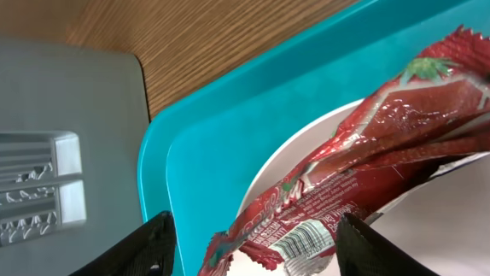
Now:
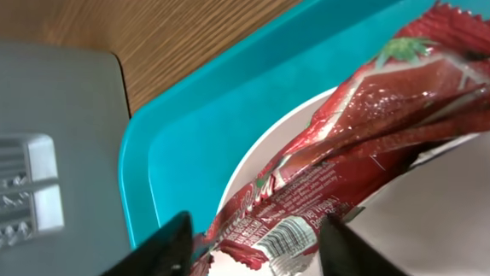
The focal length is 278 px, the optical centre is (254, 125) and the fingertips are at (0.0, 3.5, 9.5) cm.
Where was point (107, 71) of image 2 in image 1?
[129, 73]
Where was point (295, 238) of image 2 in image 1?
[312, 240]
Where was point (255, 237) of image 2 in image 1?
[273, 238]
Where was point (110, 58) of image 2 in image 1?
[131, 60]
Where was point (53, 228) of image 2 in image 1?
[76, 222]
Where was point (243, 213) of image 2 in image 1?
[272, 214]
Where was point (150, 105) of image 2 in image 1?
[171, 108]
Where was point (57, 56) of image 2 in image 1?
[84, 57]
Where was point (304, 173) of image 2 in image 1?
[332, 179]
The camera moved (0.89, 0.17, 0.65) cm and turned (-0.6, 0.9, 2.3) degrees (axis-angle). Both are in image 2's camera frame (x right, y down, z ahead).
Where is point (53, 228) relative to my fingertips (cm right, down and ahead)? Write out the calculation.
Match in image 1: (76, 222)
Lens distortion: small
Corrected for the turn = (76, 222) rotated by (0.6, -0.9, -2.3) degrees = (74, 227)
Parallax in x = 74 - 53 = 21 px
Pixels from centre = 74 - 254 = -180 px
Depth = (focal length * move right - pixels from centre * move ahead) / parallax = (278 * 0.89 - (-180) * 0.65) / 21 = (247.42 - (-117)) / 21 = 364.42 / 21 = 17.4 cm
Right of the camera ≈ -12.8 cm
Down from the camera ≈ 6.5 cm
From the fingertips = (right, down, depth) - fingertips = (-12.8, 6.5, 17.4) - (0.0, 3.5, 9.5) = (-12.8, 3.0, 7.9) cm
If I closed now, would that point be between the fingertips? no
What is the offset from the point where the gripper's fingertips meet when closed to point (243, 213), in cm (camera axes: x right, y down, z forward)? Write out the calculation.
Match in image 1: (272, 214)
Lens distortion: small
Corrected for the turn = (272, 214) rotated by (0.6, -0.9, -2.3) degrees = (271, 210)
Parallax in x = 271 - 243 = 28 px
Pixels from centre = 271 - 254 = 17 px
Depth = (focal length * move right - pixels from centre * move ahead) / parallax = (278 * 0.89 - 17 * 0.65) / 28 = (247.42 - 11.05) / 28 = 236.37 / 28 = 8.4 cm
Right of the camera = (x - centre x) * depth / focal length = (243 - 254) * 8.4 / 278 = -0.3 cm
Down from the camera = (y - centre y) * depth / focal length = (213 - 125) * 8.4 / 278 = 2.7 cm
From the fingertips = (right, down, depth) - fingertips = (-0.3, 2.7, 8.4) - (0.0, 3.5, 9.5) = (-0.3, -0.8, -1.1) cm
If I closed now, would that point be between the fingertips? maybe
